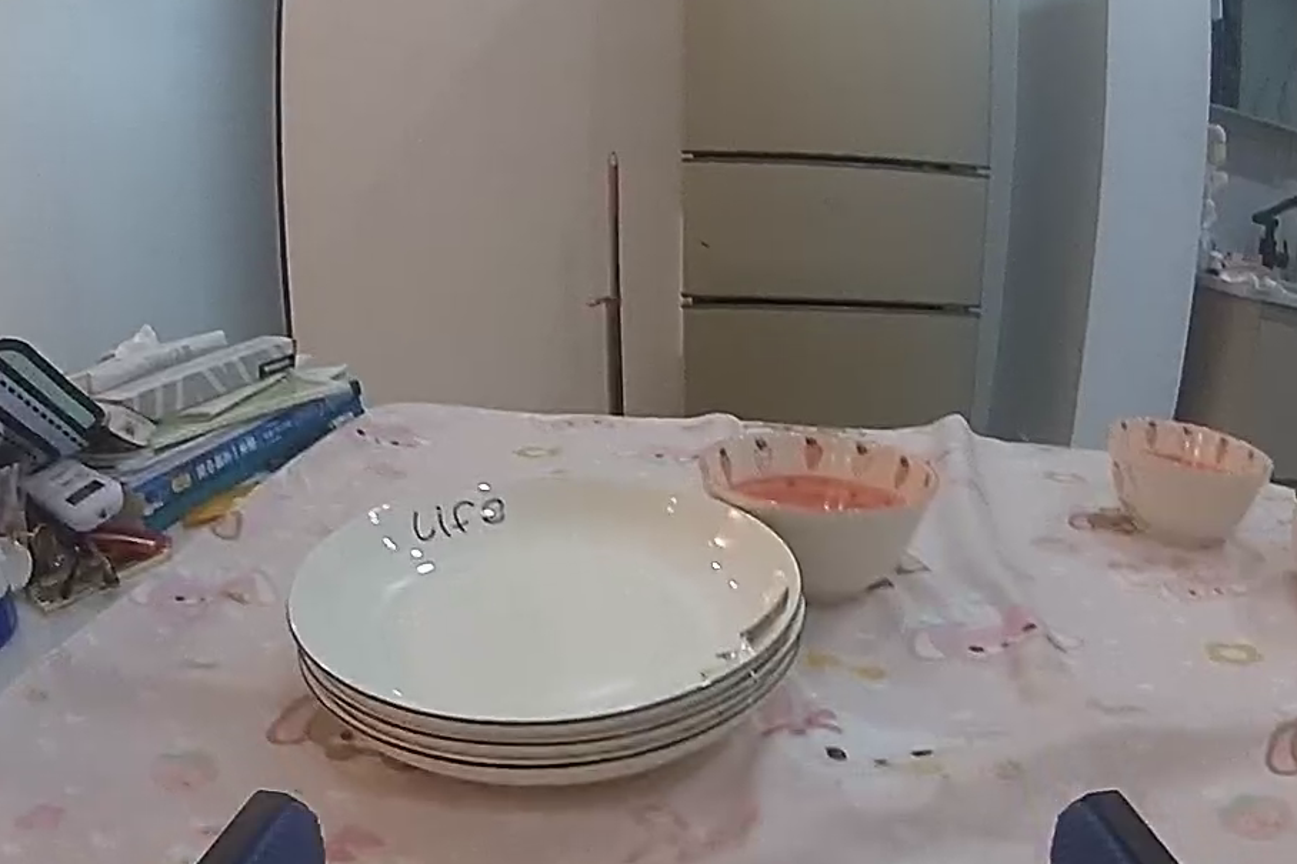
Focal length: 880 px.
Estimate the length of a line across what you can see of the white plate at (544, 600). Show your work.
True size ≈ 19.8 cm
Edges: (288, 606), (798, 595)
Size in pixels = sqrt((798 - 288)^2 + (606 - 595)^2) = 510 px
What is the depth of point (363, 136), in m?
1.721
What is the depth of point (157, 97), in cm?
268.3
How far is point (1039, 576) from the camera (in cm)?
46.3
